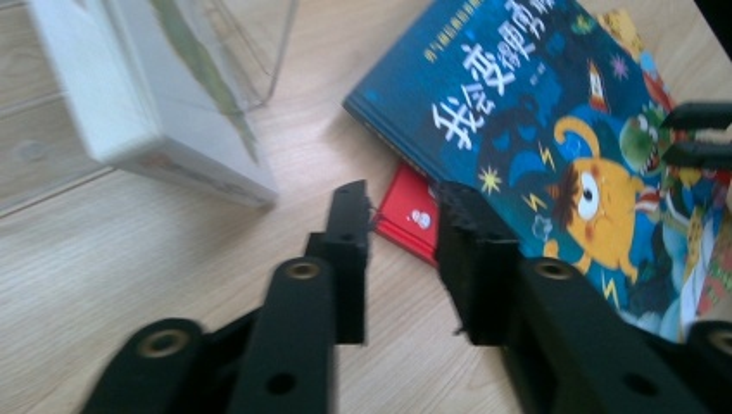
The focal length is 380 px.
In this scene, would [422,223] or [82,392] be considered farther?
[422,223]

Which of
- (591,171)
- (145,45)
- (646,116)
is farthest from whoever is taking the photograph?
(646,116)

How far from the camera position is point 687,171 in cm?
30.5

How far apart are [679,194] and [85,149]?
1.336 feet

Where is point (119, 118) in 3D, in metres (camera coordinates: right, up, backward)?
(-0.053, 0.019, -0.081)

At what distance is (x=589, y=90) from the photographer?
28.6cm

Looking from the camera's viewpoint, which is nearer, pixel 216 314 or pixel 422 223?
pixel 216 314

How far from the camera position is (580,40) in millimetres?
295

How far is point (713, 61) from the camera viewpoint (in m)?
0.411

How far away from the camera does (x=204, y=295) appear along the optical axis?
195mm

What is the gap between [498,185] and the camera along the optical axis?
0.777ft

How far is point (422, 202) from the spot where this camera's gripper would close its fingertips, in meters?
0.128

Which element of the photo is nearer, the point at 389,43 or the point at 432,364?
the point at 432,364

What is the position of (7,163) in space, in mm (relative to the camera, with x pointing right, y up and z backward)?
(-172, 21, -178)

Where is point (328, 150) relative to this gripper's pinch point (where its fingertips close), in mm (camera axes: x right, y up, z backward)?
(-33, 37, -124)

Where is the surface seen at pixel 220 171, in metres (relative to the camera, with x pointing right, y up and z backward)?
(-0.047, 0.012, -0.122)

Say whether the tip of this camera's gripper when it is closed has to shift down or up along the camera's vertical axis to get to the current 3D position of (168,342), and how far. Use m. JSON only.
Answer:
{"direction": "down", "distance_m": 0.019}

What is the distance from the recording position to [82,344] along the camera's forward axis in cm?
17.3

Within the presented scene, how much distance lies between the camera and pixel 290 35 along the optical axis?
244mm

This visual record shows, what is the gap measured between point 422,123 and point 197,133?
5.88 inches

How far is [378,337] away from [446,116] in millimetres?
141

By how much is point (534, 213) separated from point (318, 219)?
138 mm

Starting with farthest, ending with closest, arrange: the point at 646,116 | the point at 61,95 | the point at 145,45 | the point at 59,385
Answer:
1. the point at 646,116
2. the point at 61,95
3. the point at 59,385
4. the point at 145,45

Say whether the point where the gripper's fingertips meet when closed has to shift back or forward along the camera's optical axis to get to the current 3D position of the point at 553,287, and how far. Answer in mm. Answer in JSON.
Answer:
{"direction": "back", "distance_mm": 46}

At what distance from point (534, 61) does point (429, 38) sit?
0.086 metres

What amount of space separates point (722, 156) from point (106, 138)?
0.335m

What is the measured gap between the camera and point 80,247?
0.593 ft
